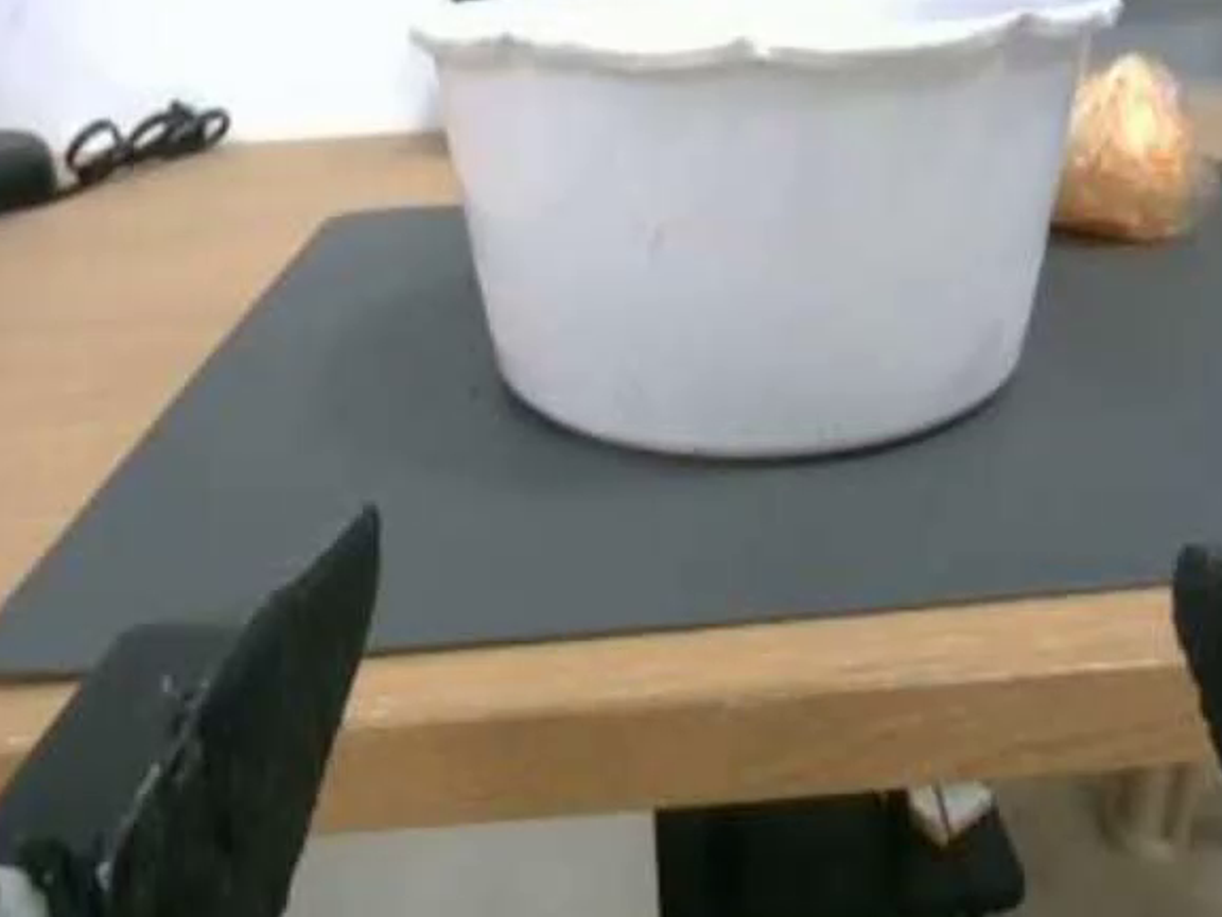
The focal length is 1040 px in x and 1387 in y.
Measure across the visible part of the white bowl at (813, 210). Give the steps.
Real size ≈ 18.7 cm
Edges: (468, 228), (1053, 199)
Size in pixels = √((1053 - 468)² + (228 - 199)²) = 586 px
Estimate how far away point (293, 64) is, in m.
0.818
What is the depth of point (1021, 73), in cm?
29.4
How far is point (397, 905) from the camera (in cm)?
110.7
